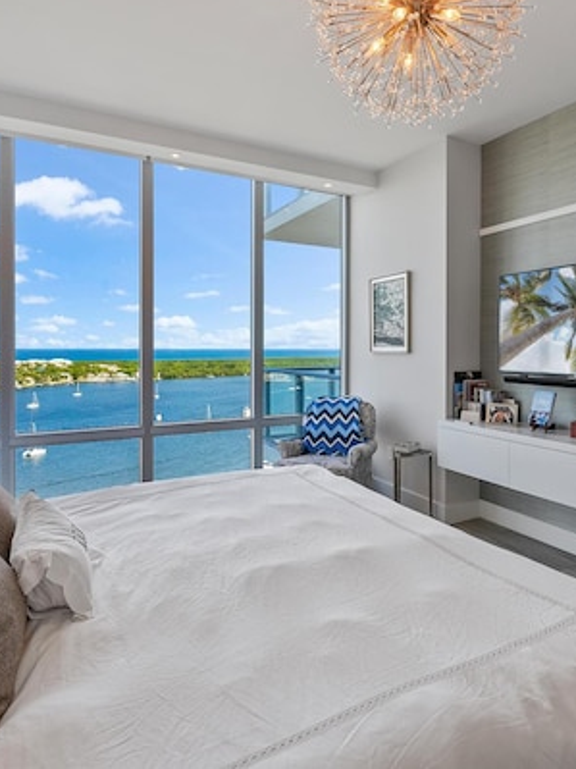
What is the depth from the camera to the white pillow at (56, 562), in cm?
122.0
